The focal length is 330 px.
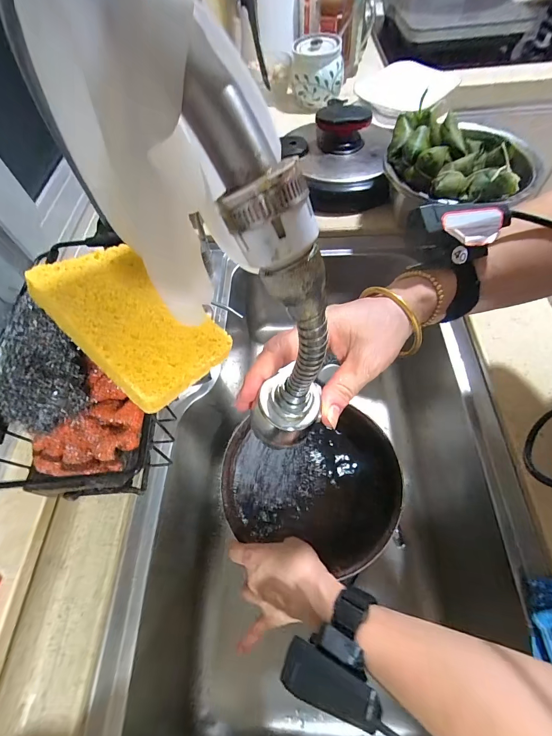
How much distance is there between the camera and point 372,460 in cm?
46.1

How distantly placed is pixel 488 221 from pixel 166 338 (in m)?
0.243

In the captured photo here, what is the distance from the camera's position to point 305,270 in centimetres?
11.9

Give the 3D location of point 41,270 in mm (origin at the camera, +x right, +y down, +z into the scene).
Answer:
(-136, -57, 189)

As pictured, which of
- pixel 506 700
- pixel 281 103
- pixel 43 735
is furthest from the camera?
pixel 281 103

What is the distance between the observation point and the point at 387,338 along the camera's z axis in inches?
9.13

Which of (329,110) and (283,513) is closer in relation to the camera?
(283,513)

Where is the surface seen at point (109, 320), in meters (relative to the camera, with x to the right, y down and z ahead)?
(-0.096, -0.027, 0.187)

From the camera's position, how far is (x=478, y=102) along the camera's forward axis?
31.51 inches

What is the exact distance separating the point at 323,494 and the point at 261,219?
429mm

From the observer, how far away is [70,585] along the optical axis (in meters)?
0.323

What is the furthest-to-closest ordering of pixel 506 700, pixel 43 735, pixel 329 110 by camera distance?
1. pixel 329 110
2. pixel 43 735
3. pixel 506 700

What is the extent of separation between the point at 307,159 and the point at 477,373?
17.75 inches

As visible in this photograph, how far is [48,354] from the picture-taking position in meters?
0.190

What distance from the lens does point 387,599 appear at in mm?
547

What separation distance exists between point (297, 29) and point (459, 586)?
1450 mm

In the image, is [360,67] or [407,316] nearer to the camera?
[407,316]

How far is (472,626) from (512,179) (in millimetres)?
658

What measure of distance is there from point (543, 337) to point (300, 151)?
0.490 meters

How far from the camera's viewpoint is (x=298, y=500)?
0.460 metres

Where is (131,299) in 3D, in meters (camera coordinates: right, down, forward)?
(-0.089, -0.042, 0.201)

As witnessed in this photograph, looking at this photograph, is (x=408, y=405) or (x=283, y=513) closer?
(x=283, y=513)

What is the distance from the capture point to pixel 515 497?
1.204ft
